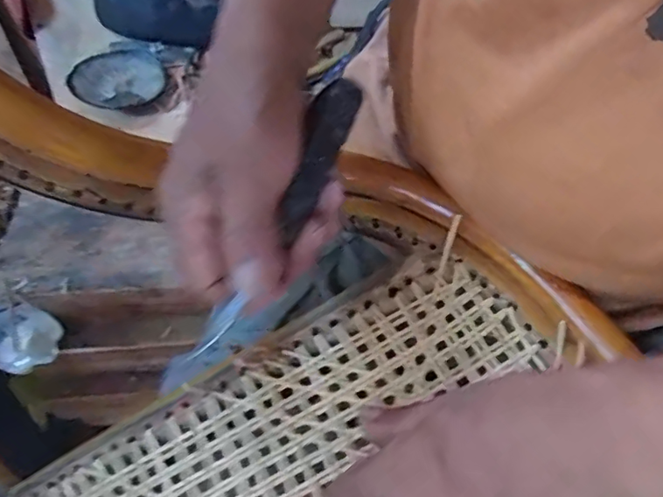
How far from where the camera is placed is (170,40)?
65.6 cm

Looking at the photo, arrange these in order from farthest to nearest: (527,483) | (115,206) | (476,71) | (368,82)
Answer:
(368,82)
(115,206)
(476,71)
(527,483)

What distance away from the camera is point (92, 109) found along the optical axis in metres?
0.57

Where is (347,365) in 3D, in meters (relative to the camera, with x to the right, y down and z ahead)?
(0.010, 0.068, 0.312)

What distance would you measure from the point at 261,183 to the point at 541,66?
0.13 m

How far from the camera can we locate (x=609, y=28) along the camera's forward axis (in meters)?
0.20

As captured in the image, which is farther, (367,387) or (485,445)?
(367,387)

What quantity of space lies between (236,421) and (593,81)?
26.2 centimetres

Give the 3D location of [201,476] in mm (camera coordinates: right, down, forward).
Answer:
(-74, 132, 318)

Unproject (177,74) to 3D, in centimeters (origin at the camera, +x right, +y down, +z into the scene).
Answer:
(-17.5, -20.0, 62.9)

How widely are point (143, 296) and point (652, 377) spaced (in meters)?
0.41

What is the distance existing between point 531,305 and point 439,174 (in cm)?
9.2

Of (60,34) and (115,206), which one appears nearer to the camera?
(115,206)

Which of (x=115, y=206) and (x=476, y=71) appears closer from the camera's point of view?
(x=476, y=71)

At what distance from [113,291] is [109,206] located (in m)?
0.21

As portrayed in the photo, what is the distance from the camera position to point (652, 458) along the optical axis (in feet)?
0.66

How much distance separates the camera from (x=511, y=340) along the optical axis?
11.38 inches

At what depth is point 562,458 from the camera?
0.21 meters

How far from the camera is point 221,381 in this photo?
1.096ft

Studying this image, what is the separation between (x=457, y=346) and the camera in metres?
0.30

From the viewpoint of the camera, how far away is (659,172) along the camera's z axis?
222 millimetres

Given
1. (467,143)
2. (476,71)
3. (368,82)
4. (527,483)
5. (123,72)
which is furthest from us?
(123,72)
